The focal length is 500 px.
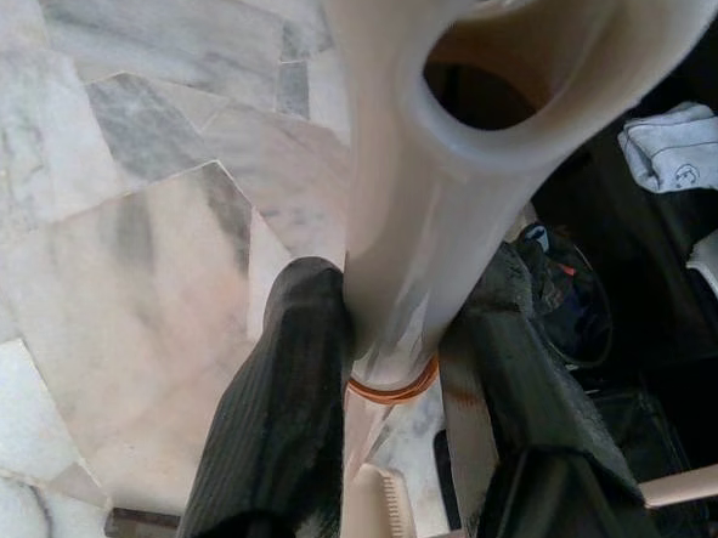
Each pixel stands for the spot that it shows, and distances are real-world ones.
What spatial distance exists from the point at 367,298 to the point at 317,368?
1.7 cm

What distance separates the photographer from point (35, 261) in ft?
2.22

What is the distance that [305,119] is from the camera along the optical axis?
3.433 feet

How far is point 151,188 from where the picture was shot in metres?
0.80

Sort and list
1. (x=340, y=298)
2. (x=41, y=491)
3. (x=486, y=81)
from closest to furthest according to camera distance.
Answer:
(x=486, y=81), (x=340, y=298), (x=41, y=491)

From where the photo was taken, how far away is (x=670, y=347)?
0.99 m

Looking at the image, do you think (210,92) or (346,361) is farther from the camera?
(210,92)

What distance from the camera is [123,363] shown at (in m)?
0.69

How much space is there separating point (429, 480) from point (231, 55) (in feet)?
3.00

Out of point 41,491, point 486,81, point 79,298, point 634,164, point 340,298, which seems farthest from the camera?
point 634,164

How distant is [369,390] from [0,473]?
68.0 centimetres

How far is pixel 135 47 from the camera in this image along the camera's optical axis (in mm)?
875

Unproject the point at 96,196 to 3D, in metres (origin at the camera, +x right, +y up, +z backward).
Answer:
(-0.404, 0.112, -0.750)

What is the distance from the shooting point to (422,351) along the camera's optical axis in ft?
0.29

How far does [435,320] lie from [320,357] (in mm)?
21

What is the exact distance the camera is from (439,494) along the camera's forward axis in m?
0.91

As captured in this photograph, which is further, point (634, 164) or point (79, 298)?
point (634, 164)

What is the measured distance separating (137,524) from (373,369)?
68.0 cm

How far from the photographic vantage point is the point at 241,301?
0.82 m

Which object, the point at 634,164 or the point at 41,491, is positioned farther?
the point at 634,164

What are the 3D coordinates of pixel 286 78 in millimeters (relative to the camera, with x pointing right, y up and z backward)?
(-158, 414, -1059)

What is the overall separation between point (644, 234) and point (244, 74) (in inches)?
33.90

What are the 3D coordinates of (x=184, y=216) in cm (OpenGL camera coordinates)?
(-29.1, 8.7, -81.4)
